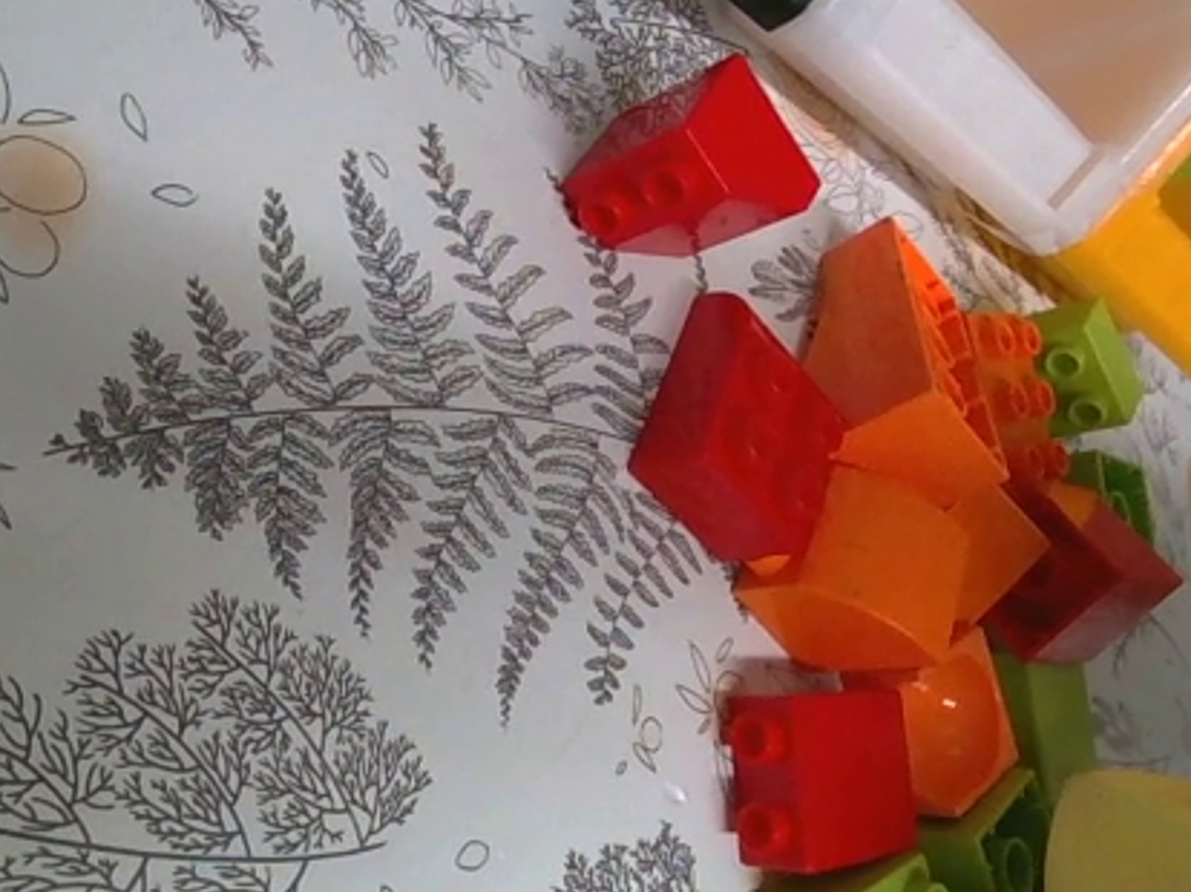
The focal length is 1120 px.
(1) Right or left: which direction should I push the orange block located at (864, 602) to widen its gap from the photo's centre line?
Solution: right
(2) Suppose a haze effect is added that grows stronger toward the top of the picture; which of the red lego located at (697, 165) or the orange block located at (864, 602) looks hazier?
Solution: the red lego
